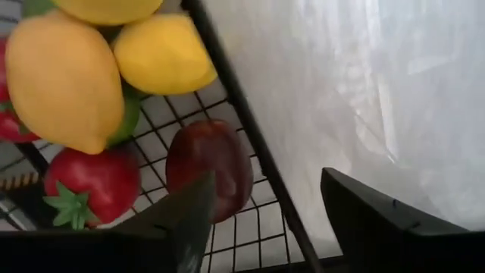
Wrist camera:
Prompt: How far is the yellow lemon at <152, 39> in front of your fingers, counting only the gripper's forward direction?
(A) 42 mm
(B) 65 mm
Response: B

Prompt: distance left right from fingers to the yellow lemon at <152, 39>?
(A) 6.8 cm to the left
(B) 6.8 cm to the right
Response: A

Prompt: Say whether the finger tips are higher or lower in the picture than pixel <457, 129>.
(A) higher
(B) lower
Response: B

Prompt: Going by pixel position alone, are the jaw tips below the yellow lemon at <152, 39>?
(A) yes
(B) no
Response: A

